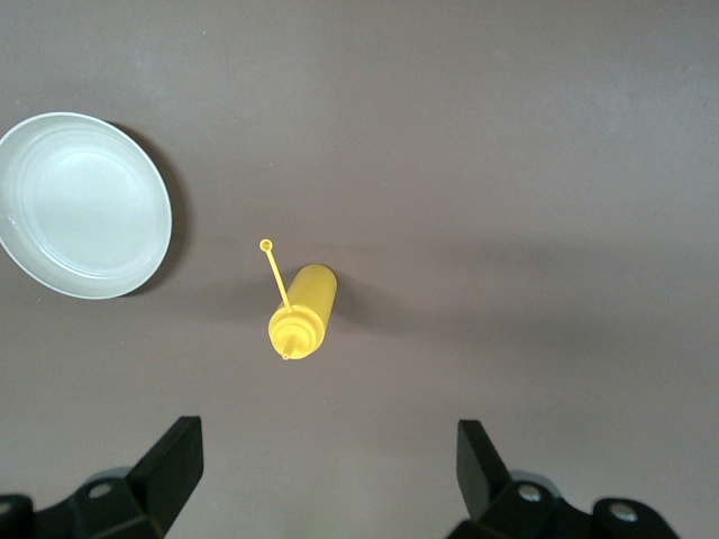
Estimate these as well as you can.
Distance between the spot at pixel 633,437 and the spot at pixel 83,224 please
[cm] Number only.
71.0

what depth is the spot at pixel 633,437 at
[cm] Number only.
54.8

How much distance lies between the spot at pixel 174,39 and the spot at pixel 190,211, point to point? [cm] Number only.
17.4

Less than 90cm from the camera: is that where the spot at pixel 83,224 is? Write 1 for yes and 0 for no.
1

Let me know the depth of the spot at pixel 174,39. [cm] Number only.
43.5

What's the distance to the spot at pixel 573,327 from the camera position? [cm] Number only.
50.8

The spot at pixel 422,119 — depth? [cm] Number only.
45.0

